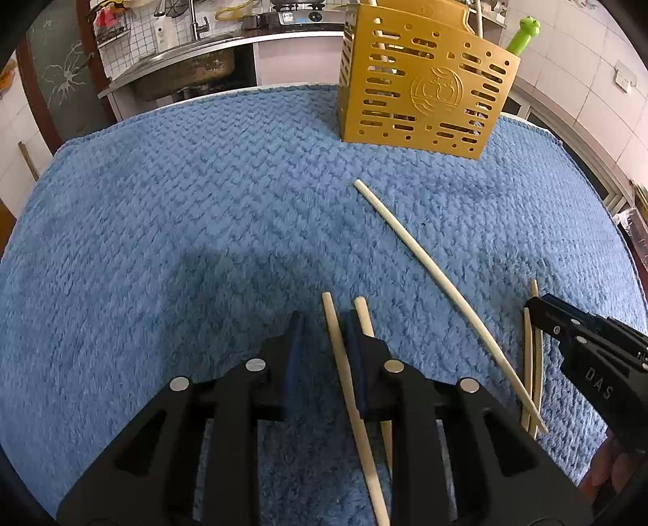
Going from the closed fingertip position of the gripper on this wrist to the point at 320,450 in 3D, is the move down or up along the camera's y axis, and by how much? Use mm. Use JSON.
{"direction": "down", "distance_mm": 55}

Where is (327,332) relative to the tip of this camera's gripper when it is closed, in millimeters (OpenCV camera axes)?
(2, 3, -8)

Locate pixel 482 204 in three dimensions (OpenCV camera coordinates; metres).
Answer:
(0.137, -0.046, 0.181)

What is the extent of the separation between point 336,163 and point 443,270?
0.381 ft

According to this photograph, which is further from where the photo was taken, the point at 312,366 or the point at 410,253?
the point at 410,253

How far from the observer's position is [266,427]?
0.096 metres

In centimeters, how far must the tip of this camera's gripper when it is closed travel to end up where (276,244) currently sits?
5.5

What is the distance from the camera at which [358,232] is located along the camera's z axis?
15.6 cm

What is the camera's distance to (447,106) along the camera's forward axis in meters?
0.170

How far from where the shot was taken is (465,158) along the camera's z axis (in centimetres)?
21.8

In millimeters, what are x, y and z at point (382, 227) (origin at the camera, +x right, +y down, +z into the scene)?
(38, -20, 160)

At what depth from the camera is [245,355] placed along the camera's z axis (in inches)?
4.50

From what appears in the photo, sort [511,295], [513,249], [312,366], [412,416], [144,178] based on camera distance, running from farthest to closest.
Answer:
[144,178] > [513,249] > [511,295] > [312,366] > [412,416]

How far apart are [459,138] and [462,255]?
130mm

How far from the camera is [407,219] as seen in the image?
0.165 m

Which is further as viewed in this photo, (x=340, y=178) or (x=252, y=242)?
(x=340, y=178)

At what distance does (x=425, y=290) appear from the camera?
0.137m

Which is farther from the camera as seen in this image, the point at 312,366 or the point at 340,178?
the point at 340,178

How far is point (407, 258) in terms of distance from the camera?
0.148m

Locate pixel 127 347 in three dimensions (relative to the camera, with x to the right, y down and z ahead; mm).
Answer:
(-117, 53, 108)

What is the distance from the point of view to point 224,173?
18.2 centimetres

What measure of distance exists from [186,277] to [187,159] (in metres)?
0.125

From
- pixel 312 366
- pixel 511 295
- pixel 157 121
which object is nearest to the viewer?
pixel 312 366

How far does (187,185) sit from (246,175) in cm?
5.1

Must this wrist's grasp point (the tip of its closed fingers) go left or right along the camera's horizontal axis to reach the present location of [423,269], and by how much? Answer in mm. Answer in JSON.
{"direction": "right", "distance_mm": 61}

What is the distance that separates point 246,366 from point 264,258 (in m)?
0.080
